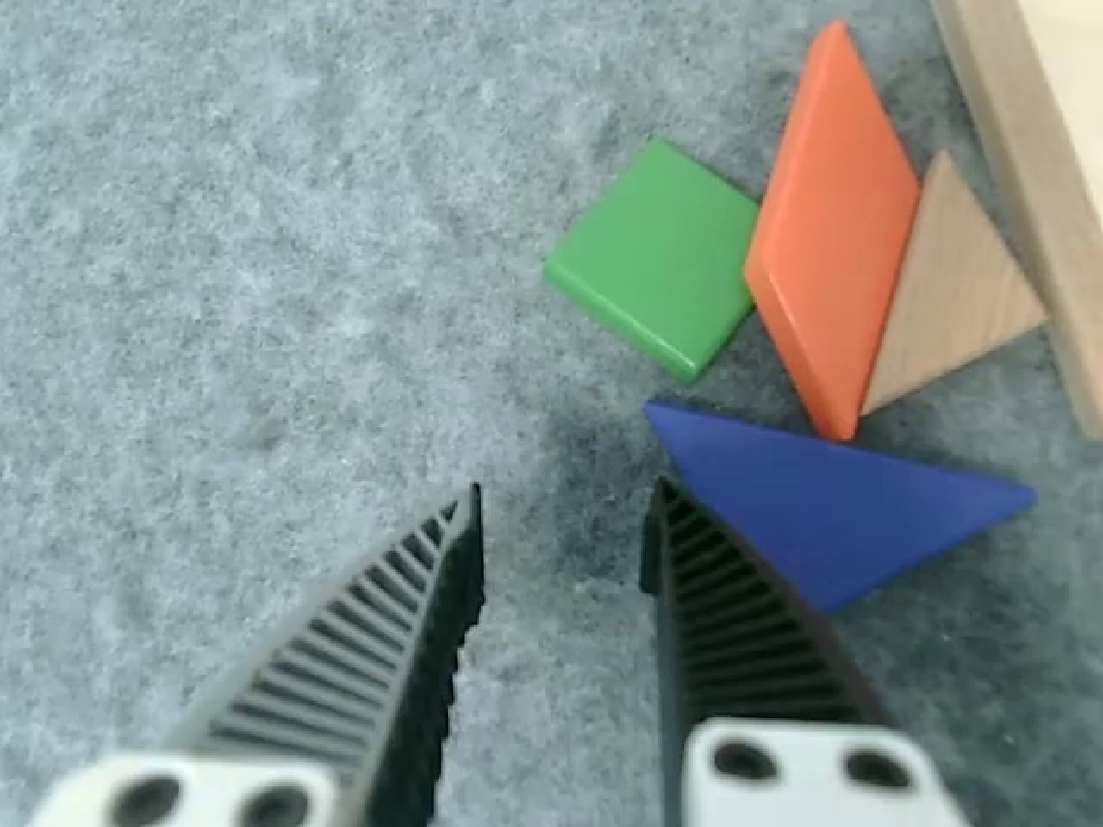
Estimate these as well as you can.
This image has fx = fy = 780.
Would you mind estimating how wide the green square located at (652,257) is? Reply in plain English.

Just about 0.032 meters.

The green square located at (652,257) to the tan triangle located at (962,300), how far? Reply in plain English.

approx 0.049 meters

For this image, determine the depth of the dark blue triangle located at (845,517). Reply in plain English.

0.121 meters from the camera.

